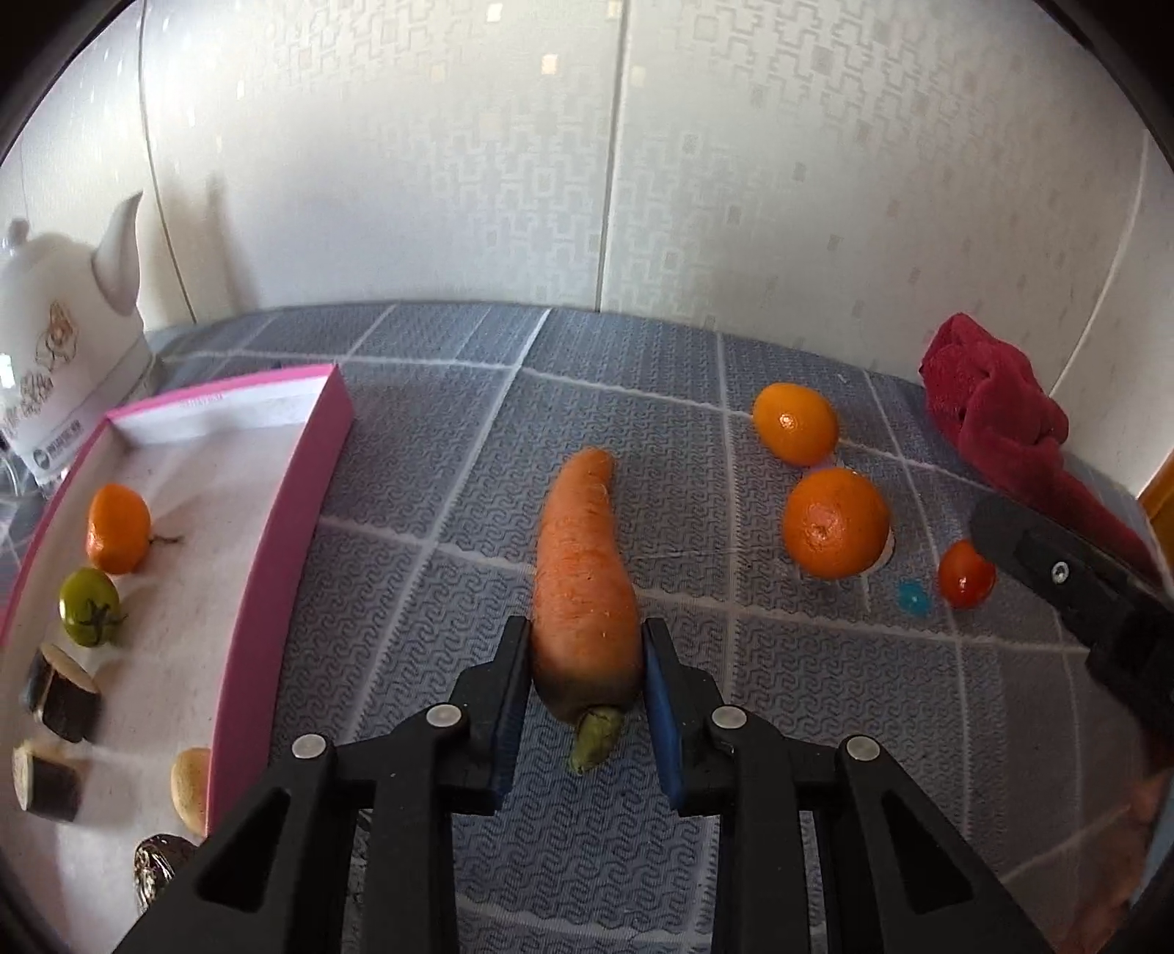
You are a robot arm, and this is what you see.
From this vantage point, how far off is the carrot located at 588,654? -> 3.9 in
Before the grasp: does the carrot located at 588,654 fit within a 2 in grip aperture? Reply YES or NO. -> YES
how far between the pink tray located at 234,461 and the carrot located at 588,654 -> 7.4 in
